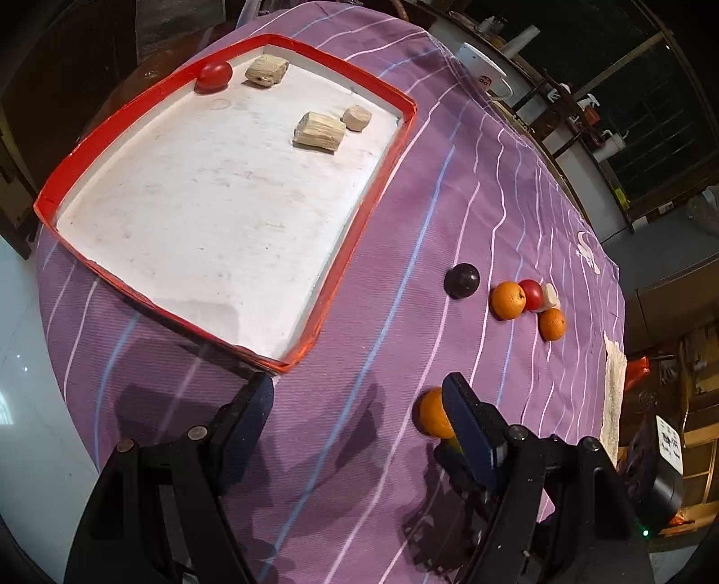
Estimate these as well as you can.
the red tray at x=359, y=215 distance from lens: 7.2 inches
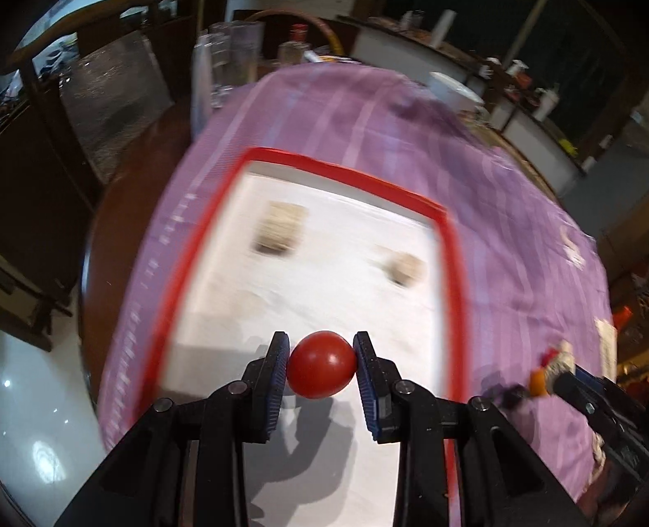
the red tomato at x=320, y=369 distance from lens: 4.0 inches
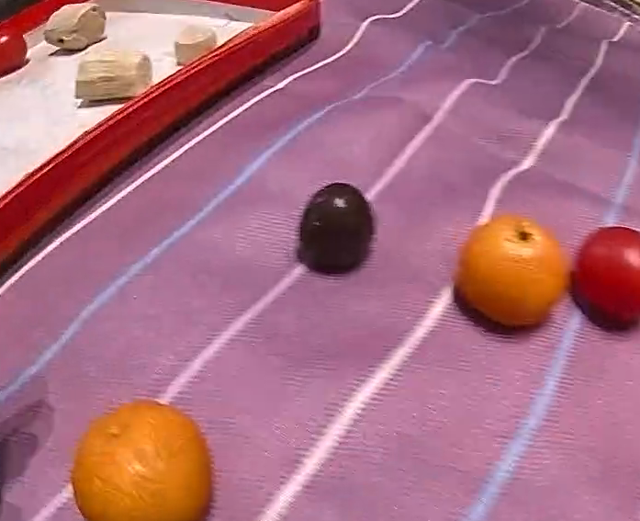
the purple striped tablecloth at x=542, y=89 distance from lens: 11.6 inches
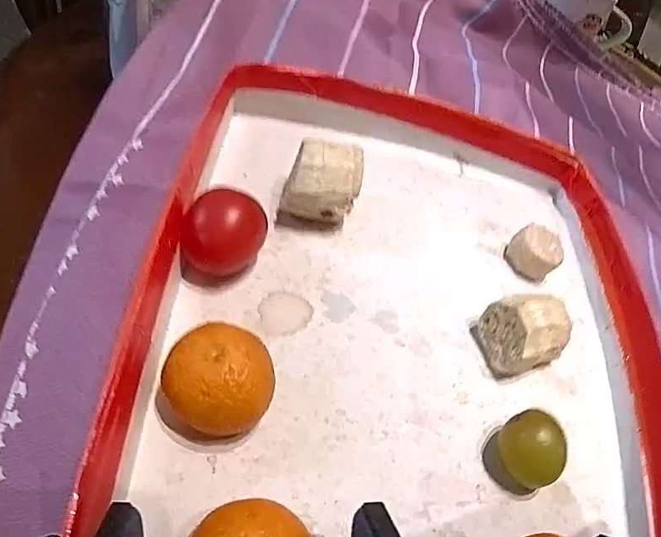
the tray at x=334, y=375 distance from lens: 7.0 inches
